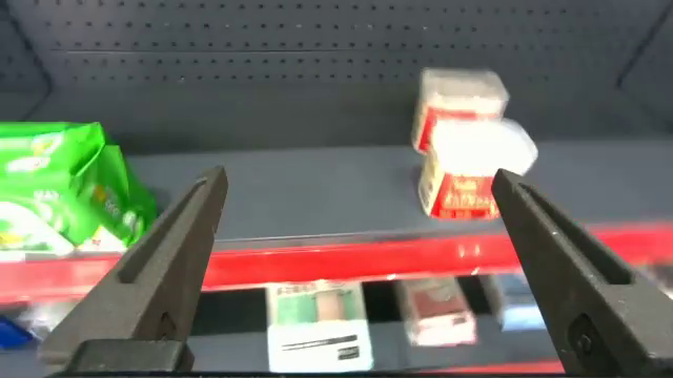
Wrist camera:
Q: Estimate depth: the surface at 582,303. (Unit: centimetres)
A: 8.5 cm
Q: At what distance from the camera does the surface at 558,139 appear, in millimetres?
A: 441 mm
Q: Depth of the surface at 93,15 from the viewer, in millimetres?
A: 432 mm
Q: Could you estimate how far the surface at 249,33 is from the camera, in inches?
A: 18.2 in
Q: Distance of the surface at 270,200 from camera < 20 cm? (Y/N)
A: N
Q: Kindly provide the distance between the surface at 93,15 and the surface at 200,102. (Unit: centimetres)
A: 15.9 cm
